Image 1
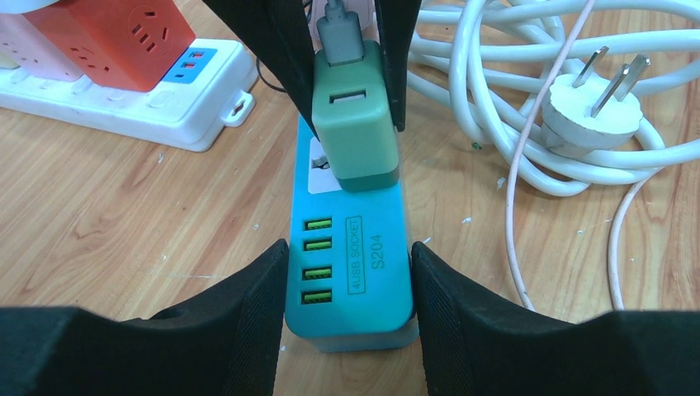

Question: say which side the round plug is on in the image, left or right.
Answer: Right

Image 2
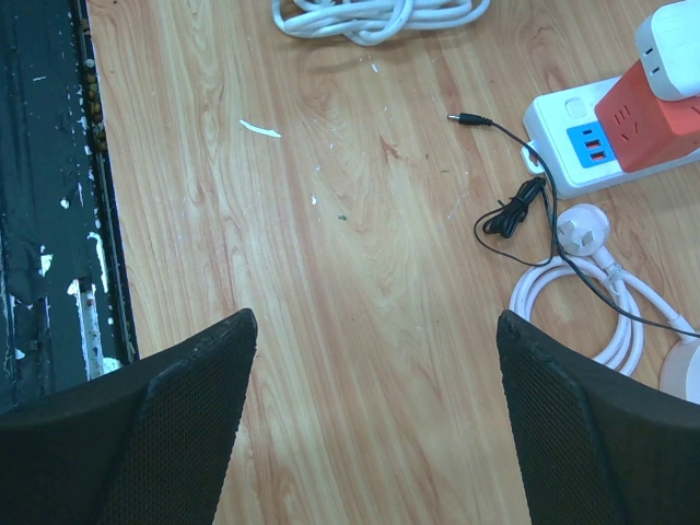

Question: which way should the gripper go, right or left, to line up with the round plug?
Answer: Right

